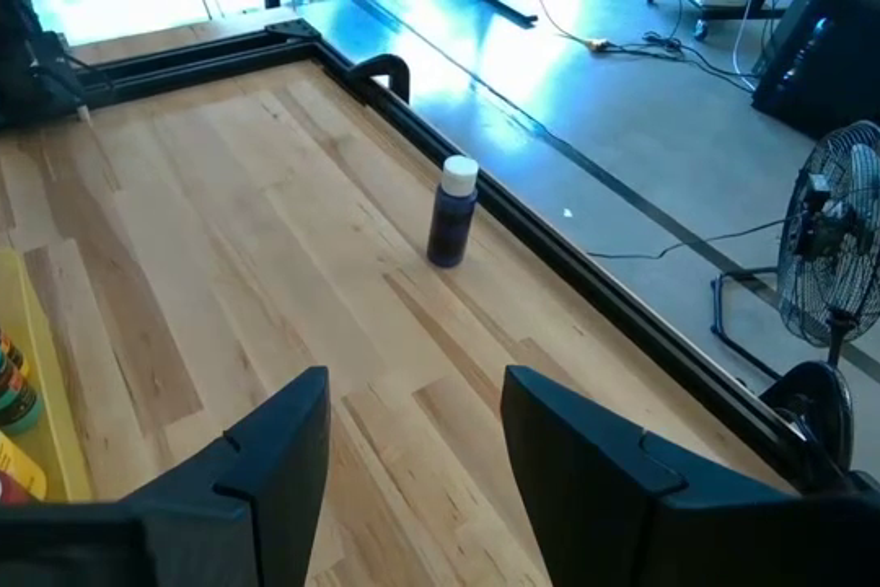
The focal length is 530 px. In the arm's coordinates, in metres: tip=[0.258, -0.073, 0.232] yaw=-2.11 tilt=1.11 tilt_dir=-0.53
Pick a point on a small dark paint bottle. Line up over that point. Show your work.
Small dark paint bottle: at (455, 193)
Where the gripper would land: below the picture
Gap right in the picture: about 0.052 m
Gap up in the picture: about 0.284 m
Picture right, in the arm's axes = (cos(yaw), sin(yaw)) = (cos(-2.11), sin(-2.11)) = (-0.513, -0.858)
Picture up, in the arm's axes = (-sin(yaw), cos(yaw)) = (0.858, -0.513)
Move = gap right * picture right + gap up * picture up = 0.052 * (-0.513, -0.858) + 0.284 * (0.858, -0.513) = (0.217, -0.190) m
New position = tip + move = (0.258, -0.073) + (0.217, -0.190) = (0.475, -0.263) m
Distance to move = sqrt(0.217^2 + (-0.190)^2) = 0.288 m
Lined up before moving (within 0.02 m)? 0.288 >= 0.02, so no
